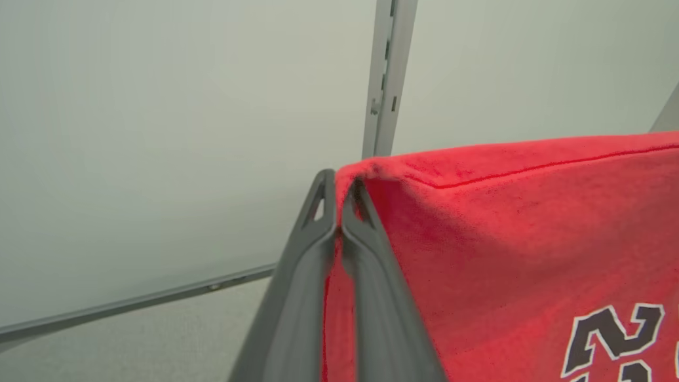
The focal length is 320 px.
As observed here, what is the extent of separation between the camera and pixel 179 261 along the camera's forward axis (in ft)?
2.226

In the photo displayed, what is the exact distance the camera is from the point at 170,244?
64.0 centimetres

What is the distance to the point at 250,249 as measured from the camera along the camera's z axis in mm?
750

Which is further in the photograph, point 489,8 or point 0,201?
point 489,8

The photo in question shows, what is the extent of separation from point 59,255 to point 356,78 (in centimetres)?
63.1

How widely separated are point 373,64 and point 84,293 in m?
0.727

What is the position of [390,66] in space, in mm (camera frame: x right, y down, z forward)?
(99, -239, 599)

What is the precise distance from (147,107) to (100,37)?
0.365 feet

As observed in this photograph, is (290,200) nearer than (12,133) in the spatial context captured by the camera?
No

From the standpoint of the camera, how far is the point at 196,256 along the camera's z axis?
691mm

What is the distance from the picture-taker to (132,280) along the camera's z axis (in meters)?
0.654

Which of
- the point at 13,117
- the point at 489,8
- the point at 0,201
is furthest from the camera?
the point at 489,8

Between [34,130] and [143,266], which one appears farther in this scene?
[143,266]

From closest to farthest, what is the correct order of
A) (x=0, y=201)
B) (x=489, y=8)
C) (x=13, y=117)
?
(x=13, y=117)
(x=0, y=201)
(x=489, y=8)

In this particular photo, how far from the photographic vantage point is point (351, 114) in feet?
2.092

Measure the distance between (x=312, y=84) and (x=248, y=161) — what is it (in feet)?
0.620

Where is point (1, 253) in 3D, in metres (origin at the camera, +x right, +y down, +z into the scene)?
(-0.570, 0.109, 0.503)

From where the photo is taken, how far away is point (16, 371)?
0.310 m

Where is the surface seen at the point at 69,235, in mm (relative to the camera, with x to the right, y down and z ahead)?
(-471, 79, 536)

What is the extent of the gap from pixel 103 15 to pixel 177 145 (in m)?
0.212

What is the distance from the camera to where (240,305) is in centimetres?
39.4

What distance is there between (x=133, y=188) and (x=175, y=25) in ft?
0.938

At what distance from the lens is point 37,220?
496 millimetres
